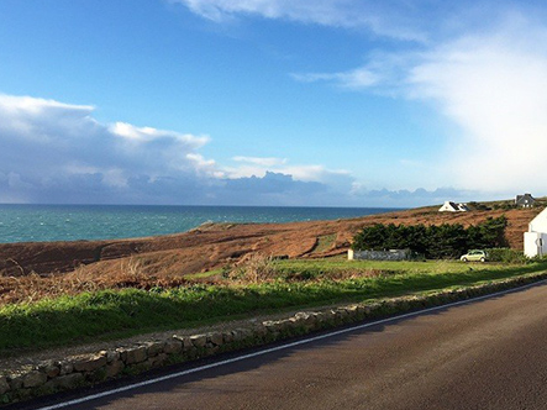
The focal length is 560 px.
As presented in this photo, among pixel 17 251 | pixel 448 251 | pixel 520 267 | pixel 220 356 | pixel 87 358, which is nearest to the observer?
pixel 87 358

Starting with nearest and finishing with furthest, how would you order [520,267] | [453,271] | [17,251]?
[453,271]
[520,267]
[17,251]

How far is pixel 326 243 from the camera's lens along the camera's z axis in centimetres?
7074

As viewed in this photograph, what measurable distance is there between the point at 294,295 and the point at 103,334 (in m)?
7.72

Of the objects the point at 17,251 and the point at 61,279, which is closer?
the point at 61,279

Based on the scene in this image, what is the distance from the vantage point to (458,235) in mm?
56526

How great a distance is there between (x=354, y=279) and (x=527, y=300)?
6.54 metres

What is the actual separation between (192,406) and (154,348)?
2415 millimetres

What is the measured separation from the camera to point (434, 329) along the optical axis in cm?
1429

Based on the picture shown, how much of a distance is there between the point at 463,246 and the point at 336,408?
2055 inches

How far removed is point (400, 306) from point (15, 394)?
12410mm

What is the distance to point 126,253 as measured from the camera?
73542 mm

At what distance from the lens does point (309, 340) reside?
12689mm

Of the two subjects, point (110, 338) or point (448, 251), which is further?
point (448, 251)

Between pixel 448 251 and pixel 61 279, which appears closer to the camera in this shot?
pixel 61 279

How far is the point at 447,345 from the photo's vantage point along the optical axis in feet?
39.9

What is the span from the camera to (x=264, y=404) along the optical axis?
7.92 meters

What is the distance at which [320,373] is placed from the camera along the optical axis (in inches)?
380

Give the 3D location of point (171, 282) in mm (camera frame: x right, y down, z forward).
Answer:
(-3949, 2971, 21742)

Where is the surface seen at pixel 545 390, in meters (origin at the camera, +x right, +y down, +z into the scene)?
(4.17, 2.85, 8.81)

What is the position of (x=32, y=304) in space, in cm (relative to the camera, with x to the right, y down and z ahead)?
(-542, 224, 1268)

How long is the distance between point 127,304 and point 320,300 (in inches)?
280

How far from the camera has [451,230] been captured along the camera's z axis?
56751 millimetres
